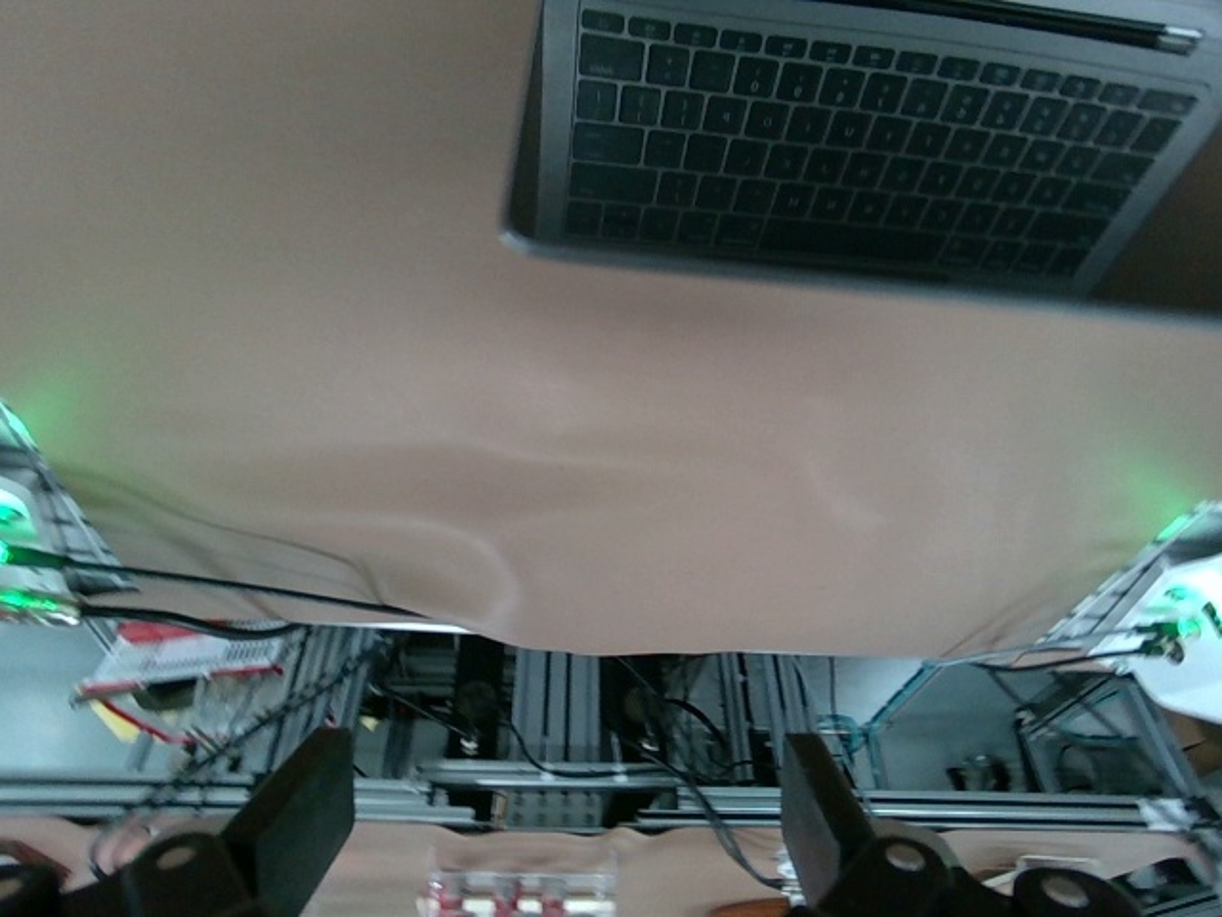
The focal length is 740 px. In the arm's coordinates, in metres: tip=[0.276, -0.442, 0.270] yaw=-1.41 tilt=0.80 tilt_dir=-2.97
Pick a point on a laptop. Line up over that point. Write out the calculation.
Laptop: at (982, 144)
Going straight down, the gripper lands at: (581, 139)
Offset right in the picture ≈ 0.186 m
Offset up in the picture ≈ -0.007 m
Picture right, in the arm's axes = (cos(yaw), sin(yaw)) = (cos(-1.41), sin(-1.41)) = (0.160, -0.987)
Picture up, in the arm's axes = (-sin(yaw), cos(yaw)) = (0.987, 0.160)
Move = offset right × picture right + offset up × picture up = 0.186 × (0.160, -0.987) + (-0.007) × (0.987, 0.160) = (0.023, -0.185) m
New position = tip + move = (0.276, -0.442) + (0.023, -0.185) = (0.299, -0.627) m
Distance to move = √(0.023² + (-0.185)²) = 0.186 m
Lined up to begin with (within 0.02 m)? 0.186 ≥ 0.02, so no
